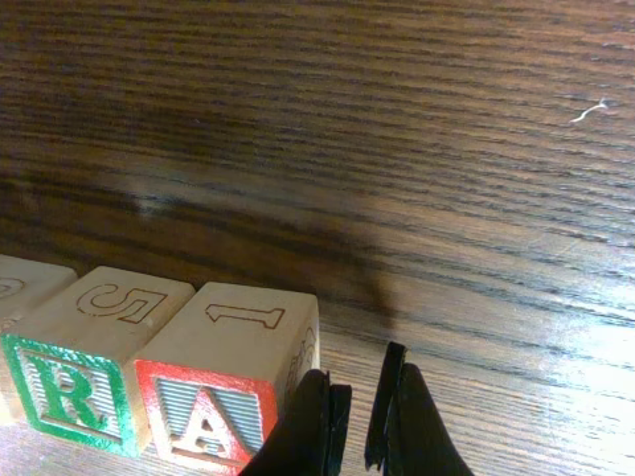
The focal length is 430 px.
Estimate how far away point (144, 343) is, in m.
0.092
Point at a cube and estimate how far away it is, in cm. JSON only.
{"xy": [70, 348], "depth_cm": 8.8}
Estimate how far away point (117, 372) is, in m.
0.087
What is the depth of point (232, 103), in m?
0.090
